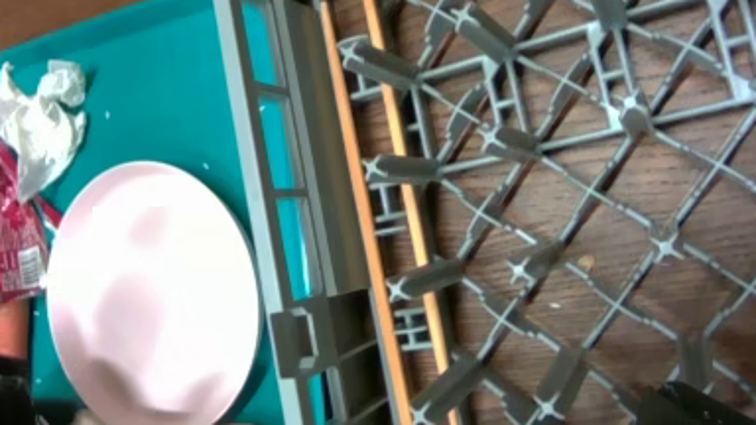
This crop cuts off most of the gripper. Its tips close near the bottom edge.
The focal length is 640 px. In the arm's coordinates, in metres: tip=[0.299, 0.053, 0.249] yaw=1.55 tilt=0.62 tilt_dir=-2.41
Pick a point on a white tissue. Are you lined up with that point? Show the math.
White tissue: at (40, 130)
Going straight down, the gripper lands at: (559, 258)
Error right in the picture ≈ -0.359 m
Error up in the picture ≈ 0.074 m
Picture right, in the arm's axes = (cos(yaw), sin(yaw)) = (cos(1.55), sin(1.55)) = (0.021, 1.000)
Picture up, in the arm's axes = (-sin(yaw), cos(yaw)) = (-1.000, 0.021)
Move = error right * picture right + error up * picture up = -0.359 * (0.021, 1.000) + 0.074 * (-1.000, 0.021) = (-0.082, -0.357) m
Goal = tip + move = (0.299, 0.053) + (-0.082, -0.357) = (0.217, -0.304) m
Length of the move = sqrt((-0.082)^2 + (-0.357)^2) = 0.366 m
Lined up (within 0.02 m)? 0.366 >= 0.02, so no
